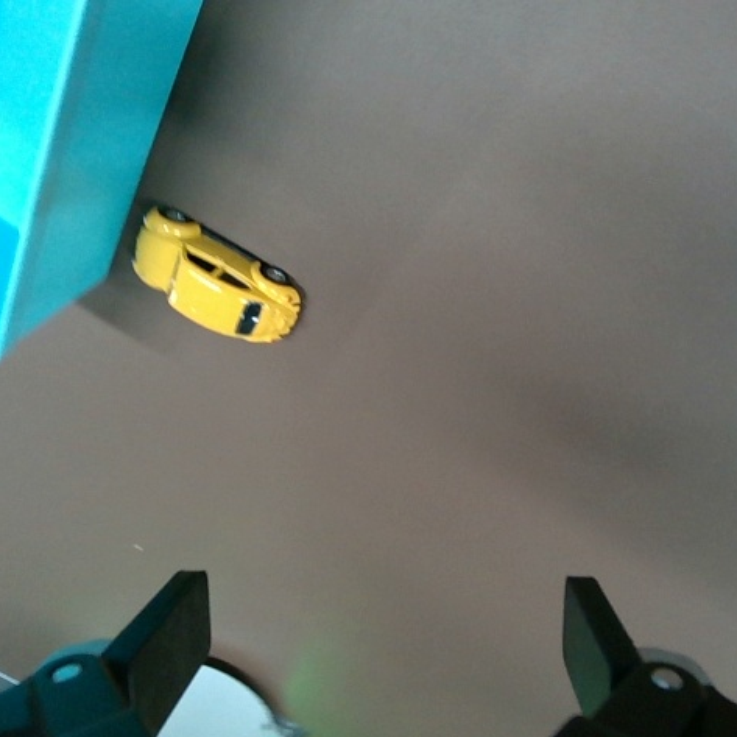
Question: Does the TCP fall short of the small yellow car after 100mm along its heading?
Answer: Yes

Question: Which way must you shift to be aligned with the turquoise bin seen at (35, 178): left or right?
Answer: Left

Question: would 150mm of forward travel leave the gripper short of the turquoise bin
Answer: No

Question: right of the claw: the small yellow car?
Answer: No

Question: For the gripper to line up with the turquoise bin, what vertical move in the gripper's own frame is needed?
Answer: Up: 141mm

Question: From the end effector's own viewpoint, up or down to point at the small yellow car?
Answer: Up

